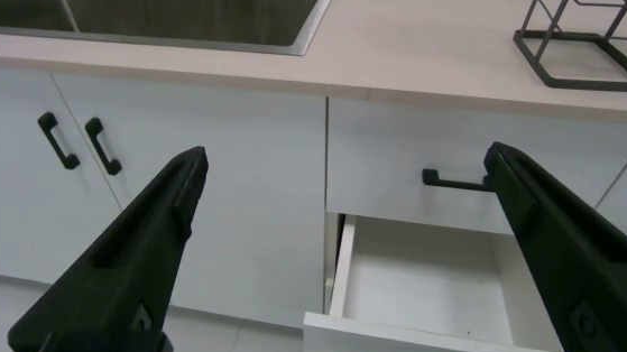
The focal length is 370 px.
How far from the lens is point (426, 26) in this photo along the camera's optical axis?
1.862 ft

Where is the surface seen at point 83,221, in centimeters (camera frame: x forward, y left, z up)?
(72.4, 45.0, -8.9)

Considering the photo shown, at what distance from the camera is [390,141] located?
1.544 ft

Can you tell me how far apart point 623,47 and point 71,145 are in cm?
83.9

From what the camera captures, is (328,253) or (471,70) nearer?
(471,70)

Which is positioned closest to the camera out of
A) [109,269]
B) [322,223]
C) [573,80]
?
[109,269]

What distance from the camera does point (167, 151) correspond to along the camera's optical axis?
1.821 feet

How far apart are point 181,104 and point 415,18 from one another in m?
0.394

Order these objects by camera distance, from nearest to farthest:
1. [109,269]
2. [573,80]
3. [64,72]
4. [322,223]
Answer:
[109,269], [573,80], [64,72], [322,223]

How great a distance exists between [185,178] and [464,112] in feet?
1.273

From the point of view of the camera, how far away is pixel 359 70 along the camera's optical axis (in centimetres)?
44.4

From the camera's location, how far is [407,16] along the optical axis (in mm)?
607

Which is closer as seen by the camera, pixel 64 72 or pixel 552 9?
pixel 64 72

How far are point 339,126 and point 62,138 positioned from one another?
0.441m

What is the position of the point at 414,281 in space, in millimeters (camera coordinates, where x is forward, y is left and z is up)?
(675, -188, -197)

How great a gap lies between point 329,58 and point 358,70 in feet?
0.158

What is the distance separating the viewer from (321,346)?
47.0 cm

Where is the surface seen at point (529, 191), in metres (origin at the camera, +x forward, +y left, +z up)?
(0.105, -0.064, -0.004)

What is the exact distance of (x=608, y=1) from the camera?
69.4 cm

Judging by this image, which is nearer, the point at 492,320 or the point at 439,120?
the point at 439,120

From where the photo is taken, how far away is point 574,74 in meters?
0.429

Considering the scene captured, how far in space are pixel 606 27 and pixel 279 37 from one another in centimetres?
60.3

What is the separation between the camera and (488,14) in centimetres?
61.0
